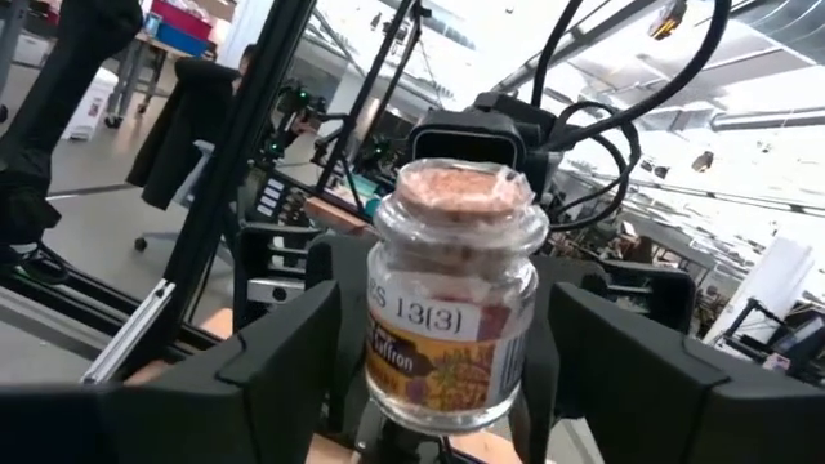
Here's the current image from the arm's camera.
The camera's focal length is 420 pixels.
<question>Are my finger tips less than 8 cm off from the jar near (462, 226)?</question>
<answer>Yes</answer>
